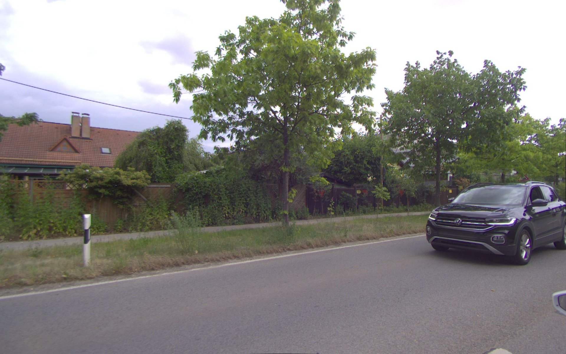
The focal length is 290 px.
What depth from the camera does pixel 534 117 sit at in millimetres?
17053

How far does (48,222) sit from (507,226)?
13622 millimetres

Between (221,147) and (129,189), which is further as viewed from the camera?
(129,189)

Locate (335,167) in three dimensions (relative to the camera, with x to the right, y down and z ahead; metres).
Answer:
(3.67, -0.85, 21.28)

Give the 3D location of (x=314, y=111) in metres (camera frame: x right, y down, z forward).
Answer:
(1.02, -2.20, 9.91)

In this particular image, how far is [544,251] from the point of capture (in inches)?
251

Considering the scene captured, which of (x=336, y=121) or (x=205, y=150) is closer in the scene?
(x=336, y=121)

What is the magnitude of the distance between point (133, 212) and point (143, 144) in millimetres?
4385

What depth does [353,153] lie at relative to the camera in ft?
65.9

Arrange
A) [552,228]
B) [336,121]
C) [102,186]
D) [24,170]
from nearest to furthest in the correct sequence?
[552,228], [336,121], [102,186], [24,170]

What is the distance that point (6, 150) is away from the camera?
23642mm

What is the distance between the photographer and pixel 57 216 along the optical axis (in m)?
10.4

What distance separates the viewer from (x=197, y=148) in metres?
18.3

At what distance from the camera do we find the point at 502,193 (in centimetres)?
766

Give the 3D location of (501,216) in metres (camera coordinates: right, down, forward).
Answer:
(4.43, 0.73, 5.94)

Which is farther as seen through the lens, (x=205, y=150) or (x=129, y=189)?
(x=205, y=150)

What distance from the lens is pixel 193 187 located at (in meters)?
13.5

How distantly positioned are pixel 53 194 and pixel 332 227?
10.4 metres

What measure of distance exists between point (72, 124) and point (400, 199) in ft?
103

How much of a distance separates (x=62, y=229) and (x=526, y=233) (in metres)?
13.6

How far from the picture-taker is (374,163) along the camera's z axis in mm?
21075

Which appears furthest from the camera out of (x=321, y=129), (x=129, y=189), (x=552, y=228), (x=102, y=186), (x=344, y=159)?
(x=344, y=159)

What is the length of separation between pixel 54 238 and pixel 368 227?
10189 mm
